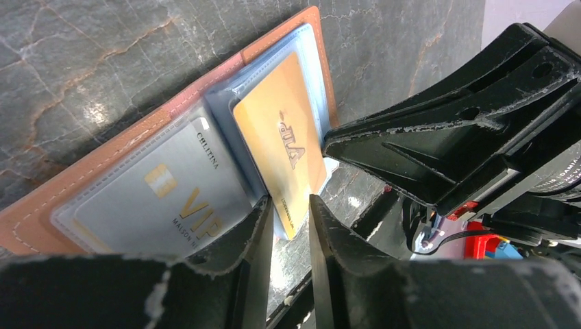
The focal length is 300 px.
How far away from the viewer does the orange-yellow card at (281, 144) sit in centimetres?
approx. 14.5 centimeters

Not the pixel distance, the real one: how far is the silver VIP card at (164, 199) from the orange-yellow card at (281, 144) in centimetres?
approx. 5.9 centimeters

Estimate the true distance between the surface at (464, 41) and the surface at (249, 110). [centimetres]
approx. 43.5 centimeters

